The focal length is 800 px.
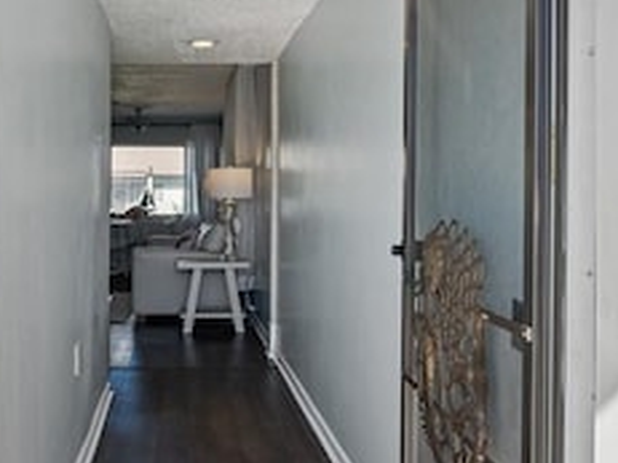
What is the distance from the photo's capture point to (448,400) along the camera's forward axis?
1.89 meters

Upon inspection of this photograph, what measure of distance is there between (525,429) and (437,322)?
0.57 metres

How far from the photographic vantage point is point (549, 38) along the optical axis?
1.24 meters

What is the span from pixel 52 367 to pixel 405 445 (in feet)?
3.69

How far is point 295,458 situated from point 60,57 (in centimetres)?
204

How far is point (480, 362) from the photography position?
1.69m

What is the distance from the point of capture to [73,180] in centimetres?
303

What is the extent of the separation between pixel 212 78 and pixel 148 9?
4117 millimetres

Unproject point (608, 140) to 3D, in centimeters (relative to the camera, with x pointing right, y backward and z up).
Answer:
(37, -105, 12)

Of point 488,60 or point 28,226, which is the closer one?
point 488,60

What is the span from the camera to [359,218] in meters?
3.24

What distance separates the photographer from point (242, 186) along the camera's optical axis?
7467 mm

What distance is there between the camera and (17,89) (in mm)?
2006

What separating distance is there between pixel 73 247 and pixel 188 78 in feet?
16.8

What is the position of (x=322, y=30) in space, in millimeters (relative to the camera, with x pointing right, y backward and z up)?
(52, -4019, 1014)

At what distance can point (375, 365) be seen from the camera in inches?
115

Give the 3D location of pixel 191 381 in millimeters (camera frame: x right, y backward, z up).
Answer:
(-755, -5024, -925)

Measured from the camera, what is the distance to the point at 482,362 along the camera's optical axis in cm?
167

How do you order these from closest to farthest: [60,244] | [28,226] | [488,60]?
[488,60] → [28,226] → [60,244]

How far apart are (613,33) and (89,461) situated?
2.97m

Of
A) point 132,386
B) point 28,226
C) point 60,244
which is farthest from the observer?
point 132,386

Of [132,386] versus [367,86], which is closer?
[367,86]
